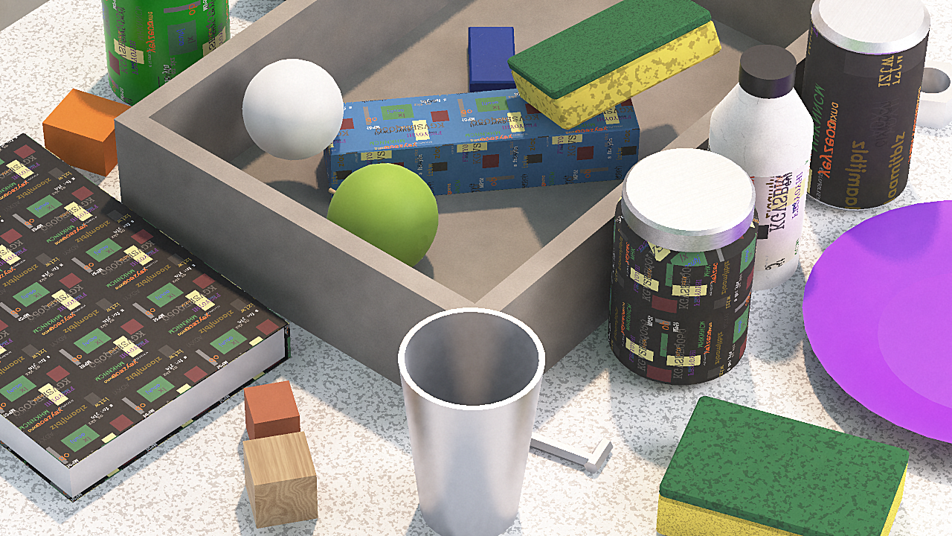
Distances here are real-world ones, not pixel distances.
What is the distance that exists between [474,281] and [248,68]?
0.183m

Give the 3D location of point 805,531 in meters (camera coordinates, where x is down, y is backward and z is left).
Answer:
(0.130, -1.477, -0.163)

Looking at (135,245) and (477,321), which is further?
(135,245)

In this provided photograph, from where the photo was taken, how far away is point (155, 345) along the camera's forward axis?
1.579m

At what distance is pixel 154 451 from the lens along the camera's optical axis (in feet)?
5.111

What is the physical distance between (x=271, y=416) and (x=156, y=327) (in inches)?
3.70

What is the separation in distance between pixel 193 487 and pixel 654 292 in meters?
0.260

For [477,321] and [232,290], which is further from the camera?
[232,290]

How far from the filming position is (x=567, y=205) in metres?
1.702

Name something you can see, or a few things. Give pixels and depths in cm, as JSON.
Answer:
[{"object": "ball", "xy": [293, 109], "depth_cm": 164.3}, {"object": "cup", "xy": [470, 440], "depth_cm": 145.2}]

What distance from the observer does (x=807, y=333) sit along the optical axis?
160.1 cm

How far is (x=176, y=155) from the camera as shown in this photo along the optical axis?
1.619 m

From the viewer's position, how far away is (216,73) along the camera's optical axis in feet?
5.498

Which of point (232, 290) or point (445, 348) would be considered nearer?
point (445, 348)

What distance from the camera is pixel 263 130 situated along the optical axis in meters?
1.651

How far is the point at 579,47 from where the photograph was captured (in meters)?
1.682

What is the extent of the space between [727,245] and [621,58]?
16.4 centimetres

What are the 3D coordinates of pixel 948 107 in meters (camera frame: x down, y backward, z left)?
(-0.094, -1.754, -0.278)
